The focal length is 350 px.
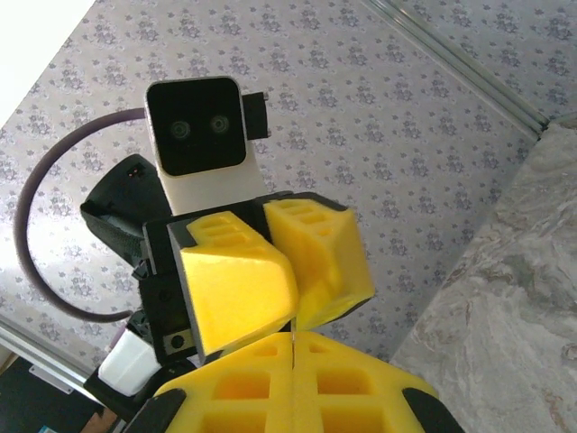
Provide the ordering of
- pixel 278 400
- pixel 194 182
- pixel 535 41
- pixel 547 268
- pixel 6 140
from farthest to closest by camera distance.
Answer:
pixel 6 140
pixel 535 41
pixel 547 268
pixel 194 182
pixel 278 400

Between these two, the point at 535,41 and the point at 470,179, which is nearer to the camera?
the point at 535,41

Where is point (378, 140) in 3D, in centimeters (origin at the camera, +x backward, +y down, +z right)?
(-77.6, -16.7, 19.4)

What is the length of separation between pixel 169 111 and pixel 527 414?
20.28 inches

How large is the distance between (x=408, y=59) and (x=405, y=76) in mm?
39

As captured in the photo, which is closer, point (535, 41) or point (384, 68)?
point (535, 41)

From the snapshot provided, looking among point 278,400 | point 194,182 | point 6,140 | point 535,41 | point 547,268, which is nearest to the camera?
point 278,400

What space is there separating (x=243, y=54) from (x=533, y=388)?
2.474 feet

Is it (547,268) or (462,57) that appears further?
(462,57)

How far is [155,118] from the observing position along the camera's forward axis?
156mm

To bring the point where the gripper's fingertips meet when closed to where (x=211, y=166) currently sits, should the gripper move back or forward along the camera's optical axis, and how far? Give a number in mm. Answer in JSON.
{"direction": "forward", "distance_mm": 73}

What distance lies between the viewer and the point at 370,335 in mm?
780

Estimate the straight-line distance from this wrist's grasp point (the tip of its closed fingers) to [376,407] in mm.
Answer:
37

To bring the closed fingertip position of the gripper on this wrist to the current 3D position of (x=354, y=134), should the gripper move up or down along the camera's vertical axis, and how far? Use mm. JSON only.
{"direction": "up", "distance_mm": 213}

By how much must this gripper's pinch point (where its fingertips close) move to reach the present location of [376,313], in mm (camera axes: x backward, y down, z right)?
(-688, 181, 190)

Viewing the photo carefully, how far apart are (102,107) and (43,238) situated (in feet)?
0.962

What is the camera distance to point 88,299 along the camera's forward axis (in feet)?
2.370

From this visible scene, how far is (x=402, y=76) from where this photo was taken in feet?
2.546

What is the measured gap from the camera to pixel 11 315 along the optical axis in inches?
28.24

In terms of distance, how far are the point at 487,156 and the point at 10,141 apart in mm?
1017

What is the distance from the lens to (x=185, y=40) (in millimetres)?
733

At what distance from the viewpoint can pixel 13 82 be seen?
723 millimetres

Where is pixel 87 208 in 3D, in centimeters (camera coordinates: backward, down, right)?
(-22.1, -0.5, -12.8)

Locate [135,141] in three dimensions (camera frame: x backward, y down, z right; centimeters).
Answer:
(-72.3, -15.4, -31.9)

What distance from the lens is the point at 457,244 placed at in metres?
0.793

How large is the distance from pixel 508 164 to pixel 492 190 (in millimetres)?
70

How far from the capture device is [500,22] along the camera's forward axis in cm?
63.1
